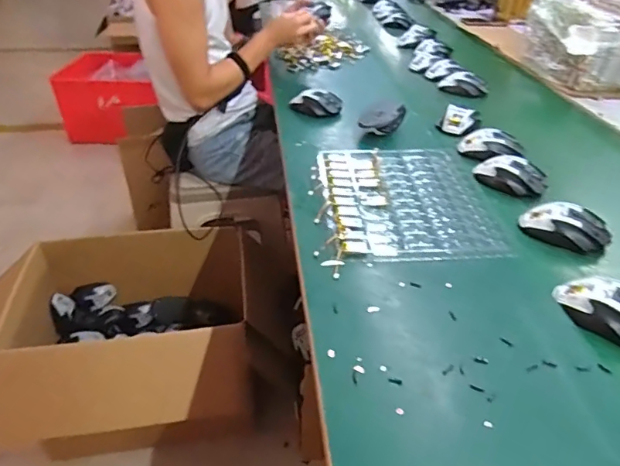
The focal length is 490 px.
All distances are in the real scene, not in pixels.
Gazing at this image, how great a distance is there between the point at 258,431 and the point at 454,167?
802 millimetres

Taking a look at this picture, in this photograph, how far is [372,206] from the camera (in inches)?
29.08

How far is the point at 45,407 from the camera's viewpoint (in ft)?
3.358

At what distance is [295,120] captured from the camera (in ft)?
3.331

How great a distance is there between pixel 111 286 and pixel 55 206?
108.1cm

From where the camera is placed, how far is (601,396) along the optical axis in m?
0.476

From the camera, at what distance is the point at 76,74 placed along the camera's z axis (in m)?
2.352

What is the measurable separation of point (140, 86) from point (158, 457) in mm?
1943

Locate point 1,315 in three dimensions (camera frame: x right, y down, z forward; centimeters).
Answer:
(-65.0, 17.4, 102.5)

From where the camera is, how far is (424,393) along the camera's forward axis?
477 millimetres

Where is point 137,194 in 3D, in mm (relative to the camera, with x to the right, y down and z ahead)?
(-599, -133, 1690)

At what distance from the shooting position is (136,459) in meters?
1.171

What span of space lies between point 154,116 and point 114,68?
0.905m

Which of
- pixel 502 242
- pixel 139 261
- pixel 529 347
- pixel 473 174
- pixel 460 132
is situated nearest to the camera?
pixel 529 347

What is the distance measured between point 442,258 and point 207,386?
1.973 ft

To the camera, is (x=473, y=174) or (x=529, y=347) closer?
(x=529, y=347)

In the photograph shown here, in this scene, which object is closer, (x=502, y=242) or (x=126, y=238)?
(x=502, y=242)

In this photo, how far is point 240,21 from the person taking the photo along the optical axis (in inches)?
101.60

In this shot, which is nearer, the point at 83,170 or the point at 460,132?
the point at 460,132

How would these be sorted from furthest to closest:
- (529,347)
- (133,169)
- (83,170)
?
(83,170)
(133,169)
(529,347)

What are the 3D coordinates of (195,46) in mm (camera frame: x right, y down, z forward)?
(-260, -426, 1109)

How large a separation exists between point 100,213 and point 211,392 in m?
1.446

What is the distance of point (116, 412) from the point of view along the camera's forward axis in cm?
100.4
